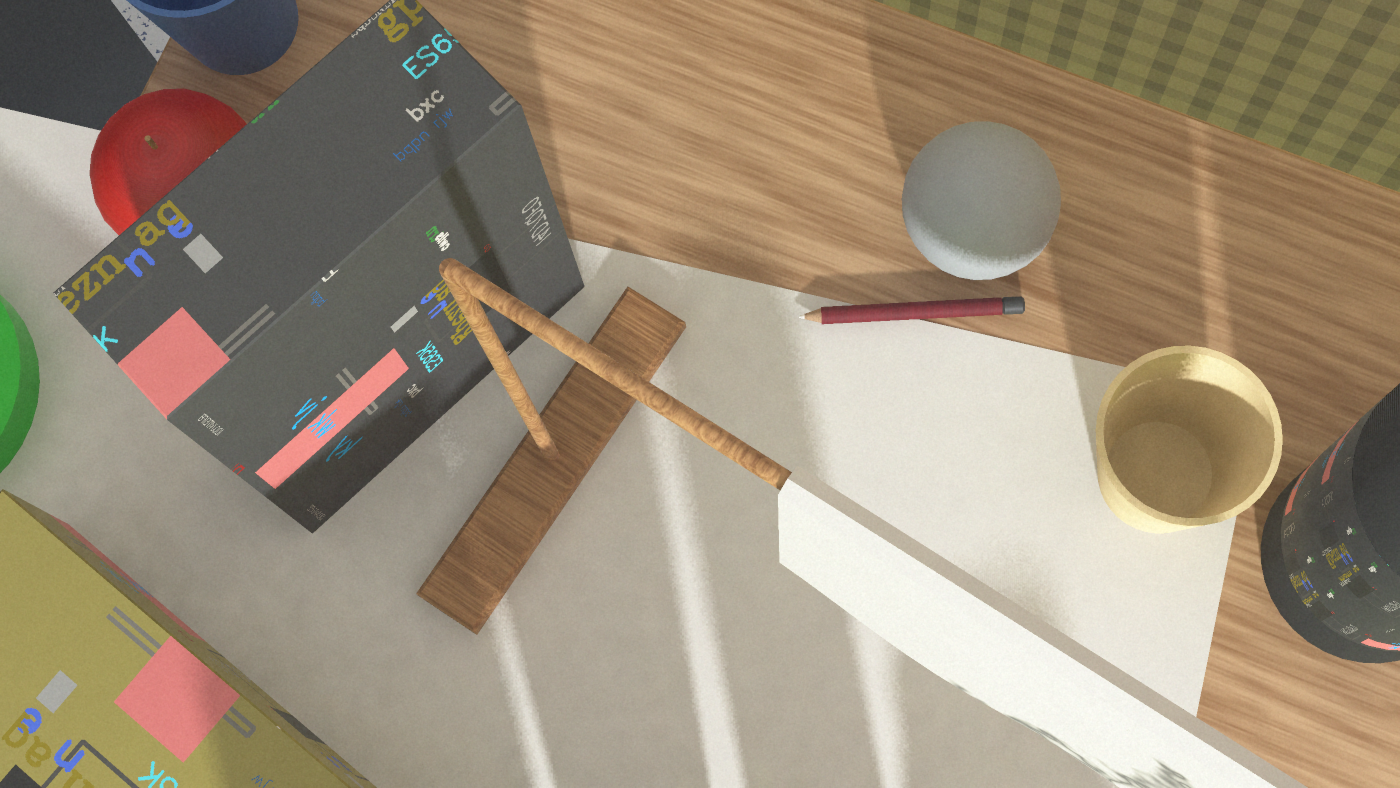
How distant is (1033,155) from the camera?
881 mm

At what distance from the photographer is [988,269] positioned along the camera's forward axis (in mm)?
889

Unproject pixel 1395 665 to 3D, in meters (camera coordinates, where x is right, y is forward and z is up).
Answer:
(0.287, 0.882, -0.112)

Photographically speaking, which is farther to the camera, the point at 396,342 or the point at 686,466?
the point at 686,466

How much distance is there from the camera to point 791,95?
0.954m

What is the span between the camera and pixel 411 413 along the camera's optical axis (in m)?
0.892

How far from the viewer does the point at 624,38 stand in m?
0.965

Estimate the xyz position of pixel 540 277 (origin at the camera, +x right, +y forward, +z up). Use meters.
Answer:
(-0.066, 0.882, 0.048)

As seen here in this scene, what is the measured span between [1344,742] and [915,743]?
0.574 feet

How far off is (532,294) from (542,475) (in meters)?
0.077

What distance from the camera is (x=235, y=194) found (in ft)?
2.377

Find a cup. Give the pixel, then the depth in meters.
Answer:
[1185, 440], 0.904 meters

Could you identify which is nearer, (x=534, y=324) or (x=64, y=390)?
(x=534, y=324)

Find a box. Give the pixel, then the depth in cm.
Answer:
(334, 265), 71.7 cm

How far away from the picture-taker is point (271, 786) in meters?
0.812

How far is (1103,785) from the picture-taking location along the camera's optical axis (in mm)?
875

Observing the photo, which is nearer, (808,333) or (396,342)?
(396,342)

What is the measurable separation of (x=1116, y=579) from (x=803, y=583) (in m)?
0.131

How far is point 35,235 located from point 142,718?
0.251 meters
